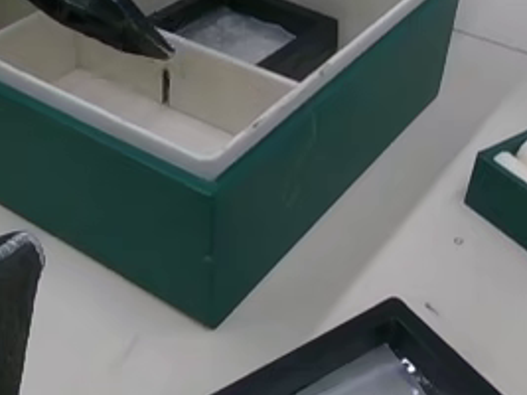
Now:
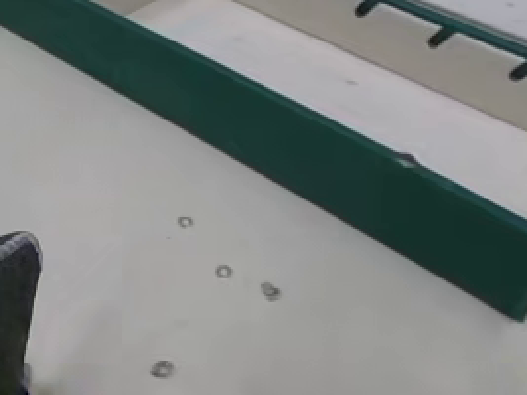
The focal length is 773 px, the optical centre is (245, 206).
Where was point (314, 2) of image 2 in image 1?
out of view
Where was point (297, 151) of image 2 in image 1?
out of view
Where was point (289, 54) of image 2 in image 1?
out of view
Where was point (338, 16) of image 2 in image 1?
out of view
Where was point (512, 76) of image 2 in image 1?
out of view
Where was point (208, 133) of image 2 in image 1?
out of view
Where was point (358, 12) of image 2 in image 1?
out of view
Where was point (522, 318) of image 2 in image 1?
out of view
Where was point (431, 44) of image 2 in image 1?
out of view
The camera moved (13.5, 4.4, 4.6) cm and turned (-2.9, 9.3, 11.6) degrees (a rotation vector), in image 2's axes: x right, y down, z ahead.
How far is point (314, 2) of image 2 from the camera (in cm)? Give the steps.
Match in image 1: out of view, so can't triangulate
Depth ≈ 21.6 cm
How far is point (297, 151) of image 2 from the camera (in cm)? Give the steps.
Match in image 1: out of view, so can't triangulate
Depth ≈ 17.4 cm
